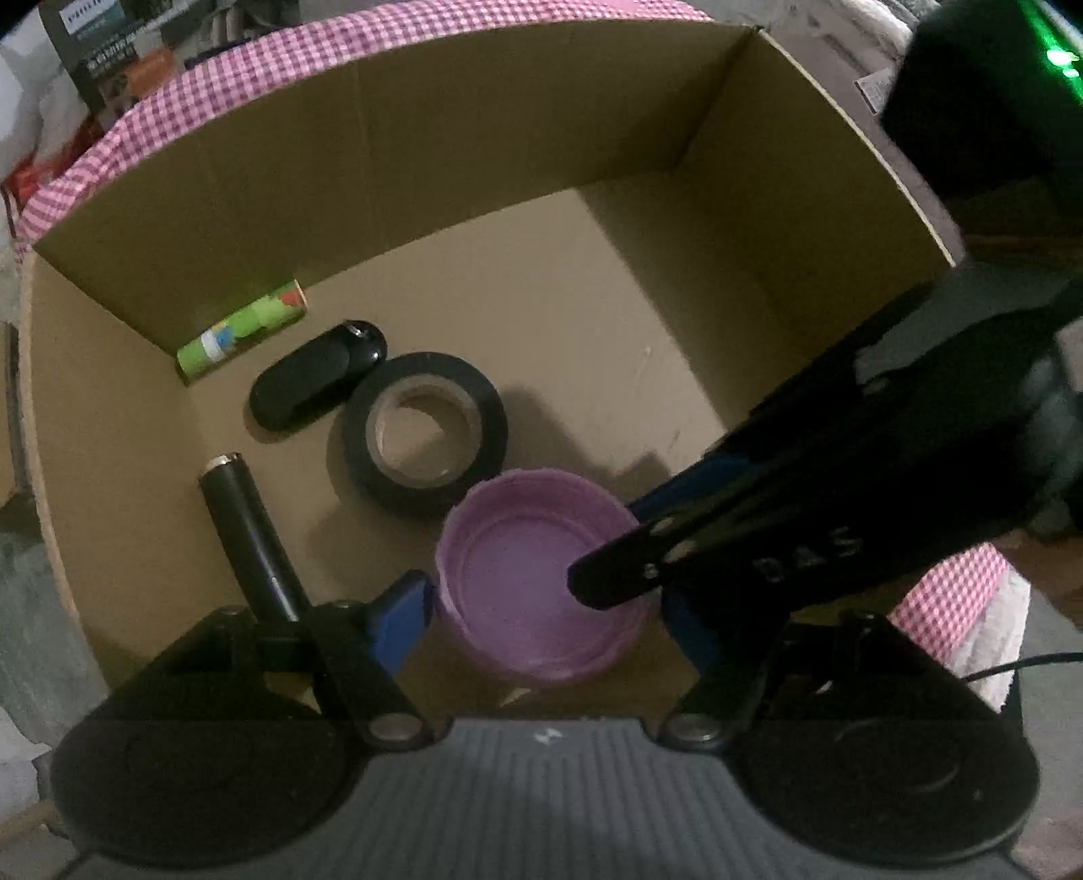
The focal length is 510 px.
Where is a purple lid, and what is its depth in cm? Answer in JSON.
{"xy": [509, 545], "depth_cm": 15.5}
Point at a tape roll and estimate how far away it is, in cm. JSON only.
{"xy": [423, 374], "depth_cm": 19.7}
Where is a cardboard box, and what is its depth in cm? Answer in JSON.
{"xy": [637, 221], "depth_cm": 24.5}
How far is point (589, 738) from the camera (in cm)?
5.9
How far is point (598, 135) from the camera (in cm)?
20.3
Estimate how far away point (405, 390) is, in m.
0.194
